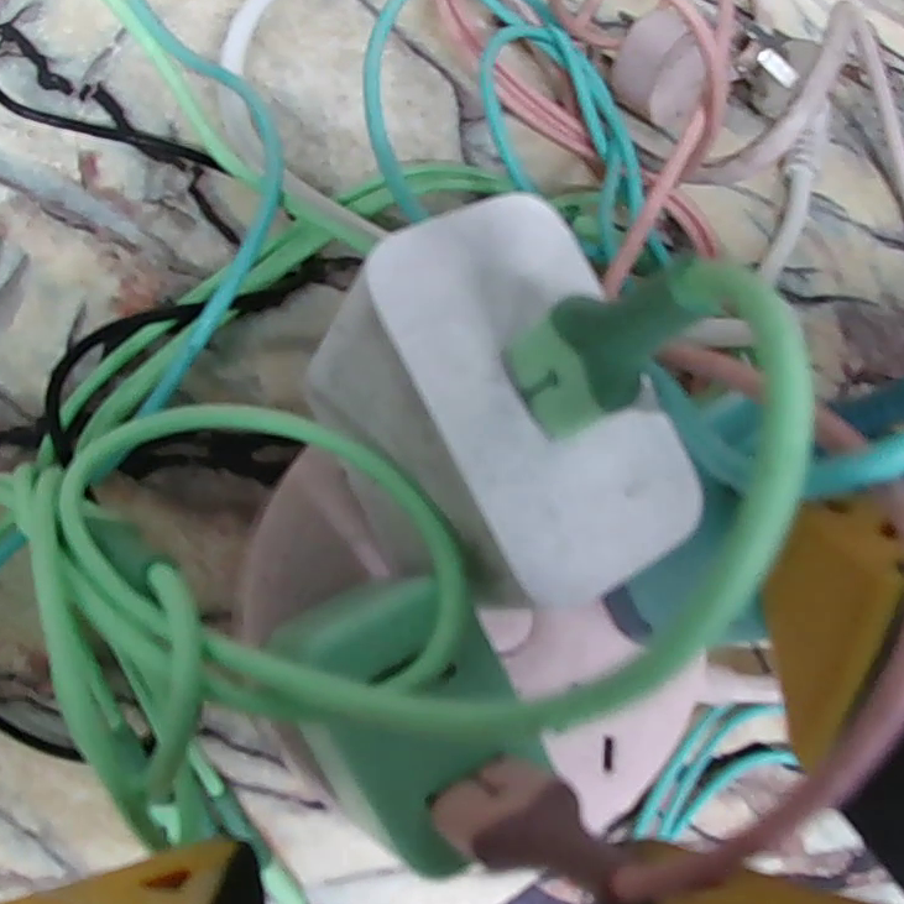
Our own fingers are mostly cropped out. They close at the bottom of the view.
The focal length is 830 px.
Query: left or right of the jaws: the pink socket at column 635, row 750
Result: Right.
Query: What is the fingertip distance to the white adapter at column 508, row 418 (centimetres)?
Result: 5.6 centimetres.
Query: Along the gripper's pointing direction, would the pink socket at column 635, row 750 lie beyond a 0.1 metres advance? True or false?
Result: False.
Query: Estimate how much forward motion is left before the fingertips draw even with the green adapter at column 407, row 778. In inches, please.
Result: 0.4 inches.
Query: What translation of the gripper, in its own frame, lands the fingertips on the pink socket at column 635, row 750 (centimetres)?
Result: 4.8 centimetres right, 4.3 centimetres down and 5.4 centimetres forward.
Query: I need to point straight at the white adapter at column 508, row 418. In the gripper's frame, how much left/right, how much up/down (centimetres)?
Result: 1.6 centimetres right and 4.0 centimetres up.
